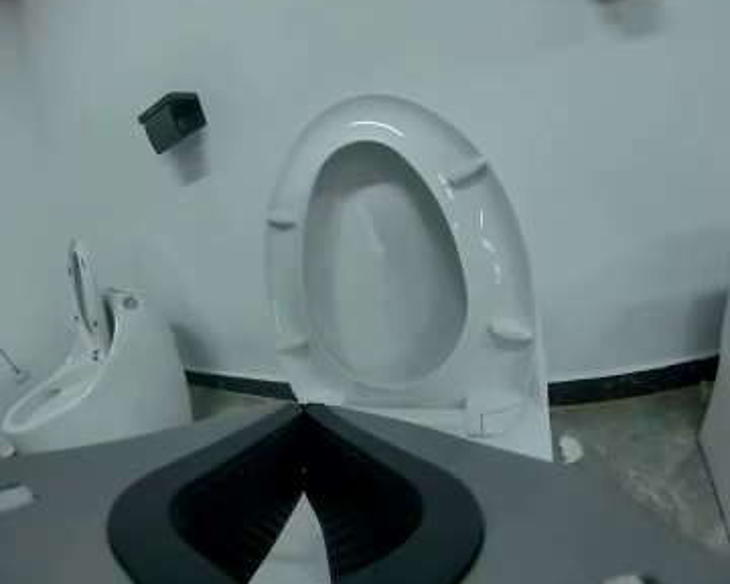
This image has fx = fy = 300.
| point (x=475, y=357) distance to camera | 37.2 centimetres |
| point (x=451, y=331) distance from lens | 40.7 centimetres |
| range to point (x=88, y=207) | 101.9 centimetres |
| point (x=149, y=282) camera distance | 109.2 centimetres |
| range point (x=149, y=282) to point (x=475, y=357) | 126.4 centimetres |
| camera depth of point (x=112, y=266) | 112.7 centimetres |
